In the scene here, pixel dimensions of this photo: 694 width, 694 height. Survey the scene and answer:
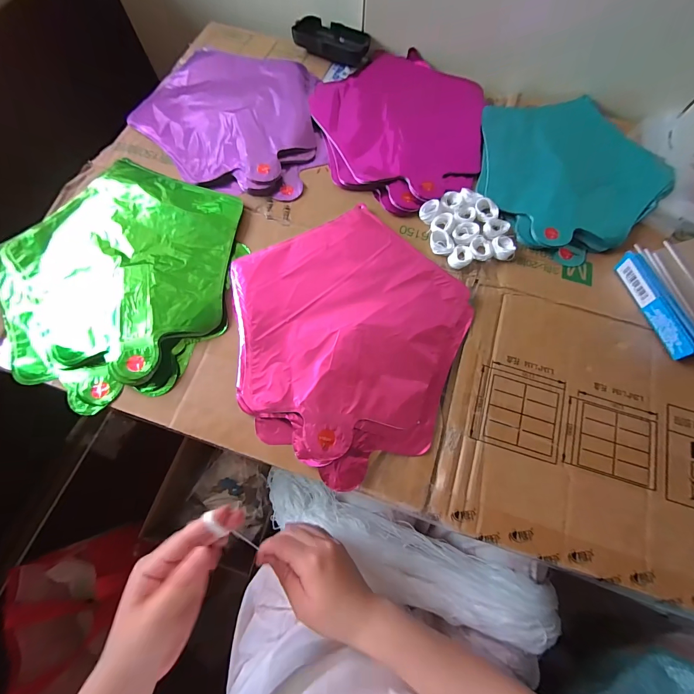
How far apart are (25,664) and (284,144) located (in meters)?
0.931

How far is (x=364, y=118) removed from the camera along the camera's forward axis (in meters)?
0.433

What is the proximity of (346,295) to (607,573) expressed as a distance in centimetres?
34.0

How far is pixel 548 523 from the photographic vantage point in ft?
0.952

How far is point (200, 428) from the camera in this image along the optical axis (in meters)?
0.304

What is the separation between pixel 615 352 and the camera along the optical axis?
1.121 feet

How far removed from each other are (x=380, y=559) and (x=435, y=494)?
149 millimetres

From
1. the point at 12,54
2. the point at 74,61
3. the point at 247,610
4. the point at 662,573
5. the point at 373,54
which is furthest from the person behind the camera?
the point at 74,61

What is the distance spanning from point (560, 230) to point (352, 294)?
0.249 meters

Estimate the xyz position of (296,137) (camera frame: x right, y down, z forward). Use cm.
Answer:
(-6.4, -26.7, 41.8)

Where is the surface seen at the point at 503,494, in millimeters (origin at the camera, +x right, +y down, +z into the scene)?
(142, 133, 297)

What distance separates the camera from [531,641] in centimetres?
36.2

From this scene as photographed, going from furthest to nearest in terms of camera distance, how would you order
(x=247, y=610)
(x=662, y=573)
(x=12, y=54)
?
(x=12, y=54) > (x=247, y=610) > (x=662, y=573)

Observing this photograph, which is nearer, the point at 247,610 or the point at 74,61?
the point at 247,610

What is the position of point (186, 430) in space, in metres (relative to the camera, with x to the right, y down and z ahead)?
(-0.148, 0.077, 0.302)

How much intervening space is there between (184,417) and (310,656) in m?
0.278

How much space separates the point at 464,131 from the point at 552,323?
0.278 m

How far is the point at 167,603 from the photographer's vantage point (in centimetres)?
23.7

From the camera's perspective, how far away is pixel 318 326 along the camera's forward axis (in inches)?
12.92

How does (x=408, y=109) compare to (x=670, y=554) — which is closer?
(x=670, y=554)

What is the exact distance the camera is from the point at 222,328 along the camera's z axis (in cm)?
33.4

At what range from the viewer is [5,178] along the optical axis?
1.930 feet
